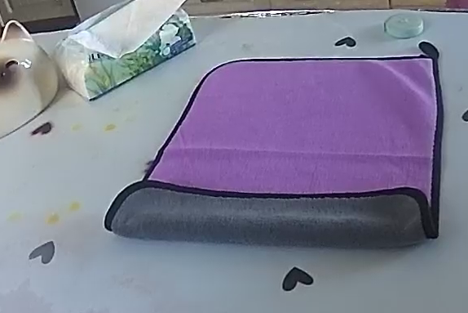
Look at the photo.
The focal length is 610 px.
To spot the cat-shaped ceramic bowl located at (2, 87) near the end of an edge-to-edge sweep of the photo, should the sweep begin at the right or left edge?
right
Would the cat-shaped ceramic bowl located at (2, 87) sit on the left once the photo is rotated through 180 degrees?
no
